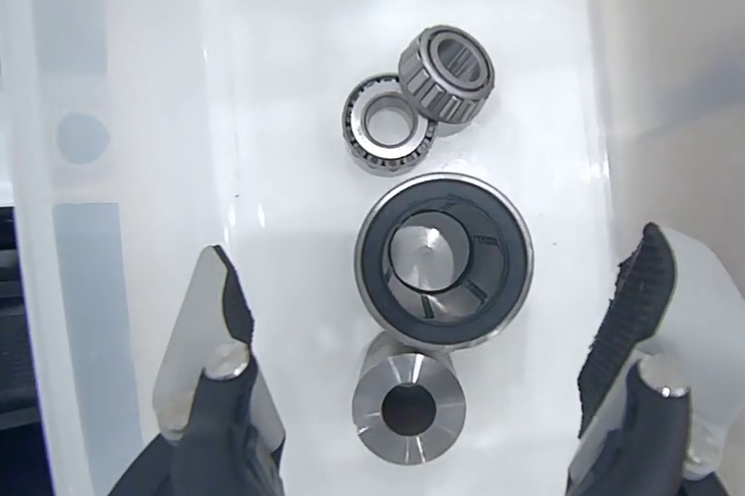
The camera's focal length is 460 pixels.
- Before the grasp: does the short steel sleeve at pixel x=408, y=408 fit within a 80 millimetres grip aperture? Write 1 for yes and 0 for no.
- 1
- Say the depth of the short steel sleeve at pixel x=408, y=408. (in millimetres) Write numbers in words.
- One hundred forty-eight millimetres.
